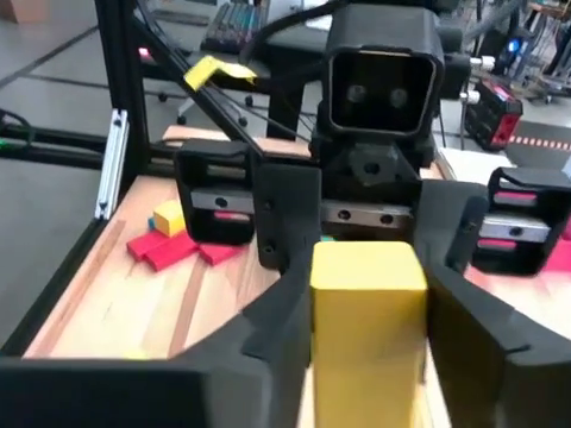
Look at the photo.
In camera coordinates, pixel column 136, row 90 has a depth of 54.6 cm.
